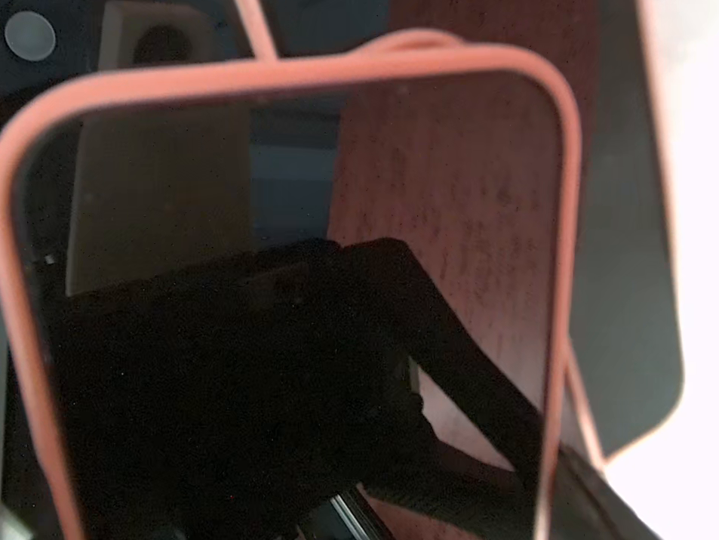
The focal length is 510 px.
- the spot at pixel (39, 532) vs the spot at pixel (621, 474), which is further away
a: the spot at pixel (621, 474)
b: the spot at pixel (39, 532)
- a
- Depth estimate for the spot at pixel (547, 421), please.
a: 0.045m
b: 0.092m
- b
- What's the camera's distance to the spot at pixel (532, 463)?
a: 0.095m
b: 0.050m
- a
